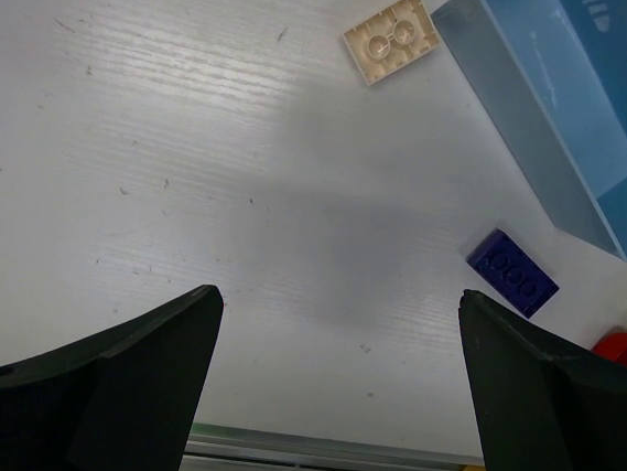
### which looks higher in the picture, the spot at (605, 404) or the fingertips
the fingertips

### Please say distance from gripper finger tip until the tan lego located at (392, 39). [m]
0.158

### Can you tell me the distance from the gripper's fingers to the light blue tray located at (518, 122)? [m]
0.160

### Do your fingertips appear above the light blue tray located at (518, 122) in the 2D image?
no

